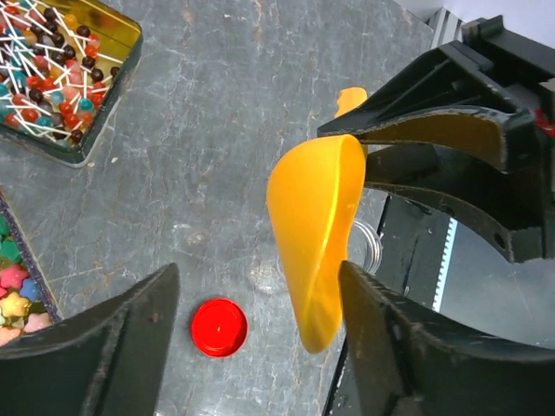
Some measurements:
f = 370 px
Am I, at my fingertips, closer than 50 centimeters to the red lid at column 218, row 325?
yes
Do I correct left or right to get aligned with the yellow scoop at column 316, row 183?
right
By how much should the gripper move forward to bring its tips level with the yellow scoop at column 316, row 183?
about 4.2 centimeters
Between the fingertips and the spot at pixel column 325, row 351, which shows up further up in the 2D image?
the fingertips
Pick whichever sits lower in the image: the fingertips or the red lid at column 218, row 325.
the red lid at column 218, row 325
